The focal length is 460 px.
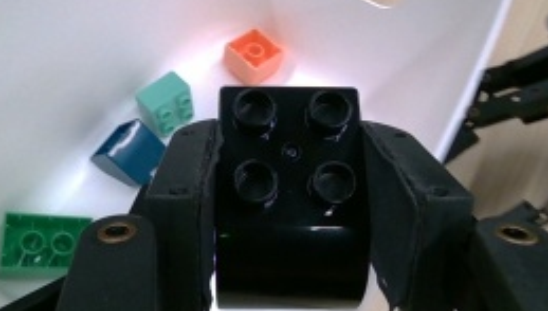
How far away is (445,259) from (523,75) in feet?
0.779

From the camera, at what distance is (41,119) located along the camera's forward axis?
0.245 metres

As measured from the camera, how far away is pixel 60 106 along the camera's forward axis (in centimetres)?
25.5

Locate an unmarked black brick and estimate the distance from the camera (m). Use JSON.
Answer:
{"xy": [288, 170], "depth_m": 0.095}

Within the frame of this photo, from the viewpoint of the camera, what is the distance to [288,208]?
3.59 inches

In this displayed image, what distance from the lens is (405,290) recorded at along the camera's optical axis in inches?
2.98

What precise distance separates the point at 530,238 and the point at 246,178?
0.049 metres

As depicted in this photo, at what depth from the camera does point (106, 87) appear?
0.933ft

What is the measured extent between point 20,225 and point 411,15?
0.254m

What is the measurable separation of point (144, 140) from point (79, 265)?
0.233 metres

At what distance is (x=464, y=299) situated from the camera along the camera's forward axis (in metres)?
0.071

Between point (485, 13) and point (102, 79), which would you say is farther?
point (102, 79)

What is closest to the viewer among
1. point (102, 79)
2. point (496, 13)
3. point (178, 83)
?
point (496, 13)

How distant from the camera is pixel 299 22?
326 millimetres

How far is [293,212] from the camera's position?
91 millimetres

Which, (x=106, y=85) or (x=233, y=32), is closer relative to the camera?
(x=106, y=85)

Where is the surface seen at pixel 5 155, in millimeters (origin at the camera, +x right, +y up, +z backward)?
(-141, 0, -233)

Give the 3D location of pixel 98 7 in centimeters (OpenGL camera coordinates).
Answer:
(-9.5, 8.0, -24.0)
